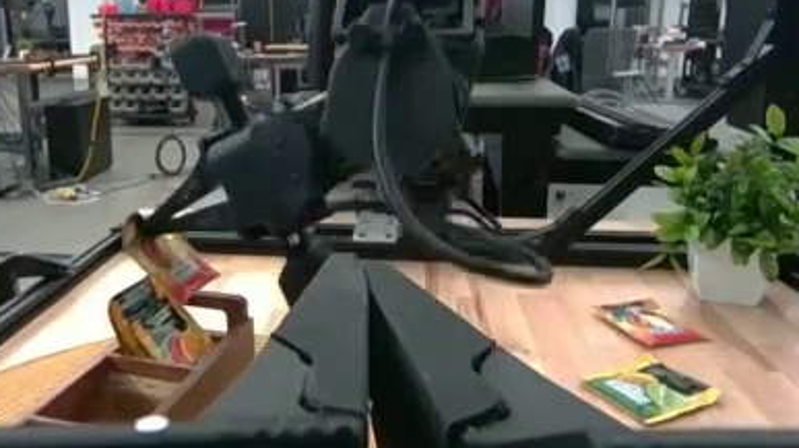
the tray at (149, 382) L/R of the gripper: Left
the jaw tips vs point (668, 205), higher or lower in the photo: Lower
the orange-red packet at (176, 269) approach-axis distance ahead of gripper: 31.7 centimetres
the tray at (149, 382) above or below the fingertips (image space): Below
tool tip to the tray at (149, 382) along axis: 28.8 centimetres
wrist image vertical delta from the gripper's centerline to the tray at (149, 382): Down: 24.0 centimetres
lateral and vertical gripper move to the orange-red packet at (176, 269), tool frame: Left: 10.4 centimetres, down: 16.7 centimetres
